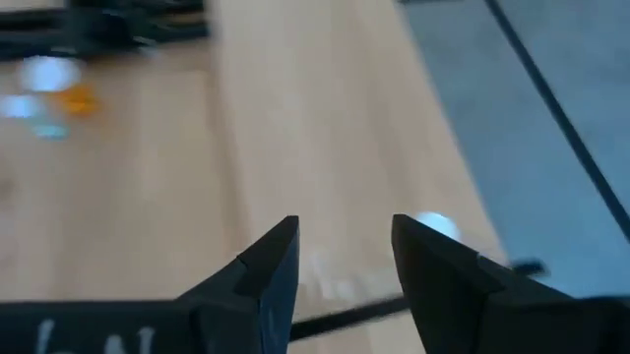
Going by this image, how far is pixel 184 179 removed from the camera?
411 millimetres

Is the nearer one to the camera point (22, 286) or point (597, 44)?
point (22, 286)

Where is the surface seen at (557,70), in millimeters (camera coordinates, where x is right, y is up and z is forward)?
(1228, 530, 1586)

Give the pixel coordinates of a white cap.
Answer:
(431,225)

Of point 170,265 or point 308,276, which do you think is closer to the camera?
point 308,276

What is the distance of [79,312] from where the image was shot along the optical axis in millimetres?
33

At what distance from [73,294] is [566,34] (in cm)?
227.3

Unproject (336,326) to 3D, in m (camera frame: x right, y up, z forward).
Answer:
(0.014, -0.102, 0.213)

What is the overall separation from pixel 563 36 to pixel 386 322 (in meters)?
2.10

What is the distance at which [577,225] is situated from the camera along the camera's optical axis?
1295mm

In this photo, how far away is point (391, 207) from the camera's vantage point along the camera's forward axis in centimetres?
26.3

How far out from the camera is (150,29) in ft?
1.50

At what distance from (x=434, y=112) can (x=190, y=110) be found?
32.7 cm

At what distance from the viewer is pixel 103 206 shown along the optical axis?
1.282ft

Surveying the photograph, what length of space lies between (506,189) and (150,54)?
1377 millimetres

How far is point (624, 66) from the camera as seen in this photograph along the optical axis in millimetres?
1624

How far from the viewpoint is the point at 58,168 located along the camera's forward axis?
0.40 meters

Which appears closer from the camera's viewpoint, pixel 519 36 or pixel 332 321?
pixel 332 321
